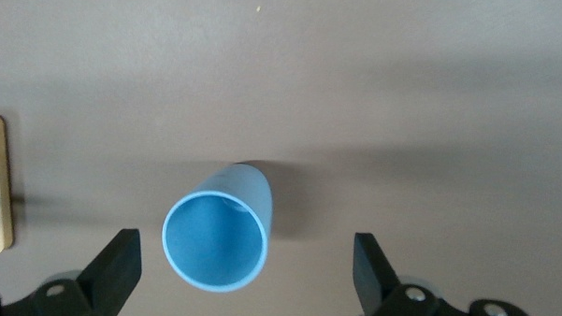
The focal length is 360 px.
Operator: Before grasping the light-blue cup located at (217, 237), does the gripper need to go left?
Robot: Yep
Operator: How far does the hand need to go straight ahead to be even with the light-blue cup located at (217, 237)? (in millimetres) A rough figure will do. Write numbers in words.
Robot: One hundred fifty-six millimetres
